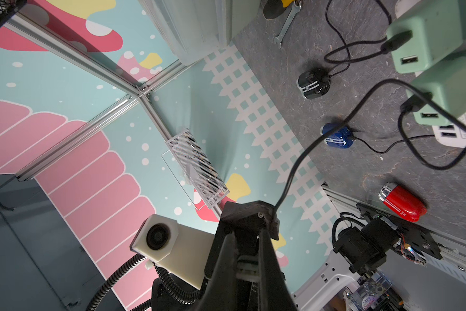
horizontal and vertical end effector correction for the black shaver seen at <313, 83> ... 5 inches right and 2 inches up
the red shaver seen at <400, 203> lateral side relative to the gripper ... Right
fingertip approach distance the red shaver seen at <400, 203> ... 8 inches
